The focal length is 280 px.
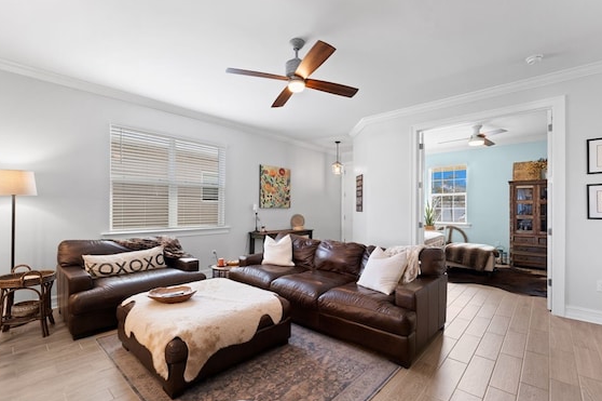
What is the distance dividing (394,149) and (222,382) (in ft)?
13.2

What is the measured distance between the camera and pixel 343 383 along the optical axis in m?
2.02

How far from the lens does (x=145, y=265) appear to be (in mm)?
3429

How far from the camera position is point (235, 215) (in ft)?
17.5

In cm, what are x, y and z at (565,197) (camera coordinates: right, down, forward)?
(308, -3, 339)

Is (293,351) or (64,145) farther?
(64,145)

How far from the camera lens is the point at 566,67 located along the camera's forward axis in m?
3.31

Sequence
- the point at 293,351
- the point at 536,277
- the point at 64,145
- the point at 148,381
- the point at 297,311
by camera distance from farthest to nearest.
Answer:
the point at 536,277
the point at 64,145
the point at 297,311
the point at 293,351
the point at 148,381

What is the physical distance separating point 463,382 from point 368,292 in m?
0.94

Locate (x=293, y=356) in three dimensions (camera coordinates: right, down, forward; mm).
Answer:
(-63, 1324, 2371)

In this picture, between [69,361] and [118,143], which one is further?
[118,143]

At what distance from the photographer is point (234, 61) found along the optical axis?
305 centimetres

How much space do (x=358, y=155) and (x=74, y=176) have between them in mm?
4531

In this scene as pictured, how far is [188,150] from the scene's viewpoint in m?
4.69

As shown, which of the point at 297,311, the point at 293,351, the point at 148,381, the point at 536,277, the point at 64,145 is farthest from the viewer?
the point at 536,277

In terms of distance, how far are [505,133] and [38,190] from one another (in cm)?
785

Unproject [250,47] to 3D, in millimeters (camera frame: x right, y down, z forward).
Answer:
(-491, -1479, 2795)

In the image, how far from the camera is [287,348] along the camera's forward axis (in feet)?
8.20

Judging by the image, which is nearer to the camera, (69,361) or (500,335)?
(69,361)

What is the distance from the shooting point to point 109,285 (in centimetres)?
283

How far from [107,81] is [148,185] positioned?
1.43m

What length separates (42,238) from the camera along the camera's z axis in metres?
3.29

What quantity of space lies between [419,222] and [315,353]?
9.26ft
